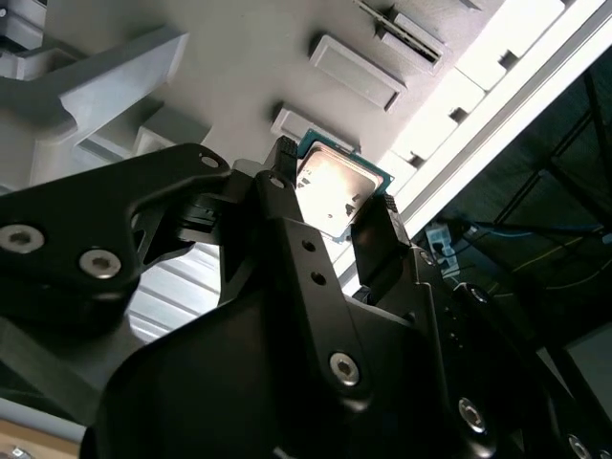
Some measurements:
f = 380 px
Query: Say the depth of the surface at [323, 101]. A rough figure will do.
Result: Its depth is about 0.24 meters.
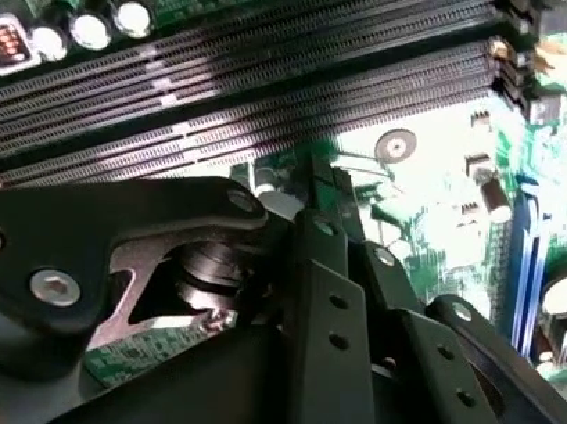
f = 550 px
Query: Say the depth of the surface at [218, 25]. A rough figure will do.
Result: Its depth is about 0.12 meters.
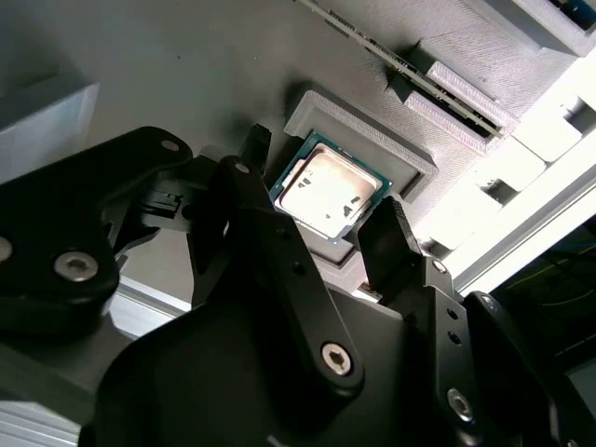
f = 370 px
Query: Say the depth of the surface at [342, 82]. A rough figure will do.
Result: Its depth is about 0.13 meters.
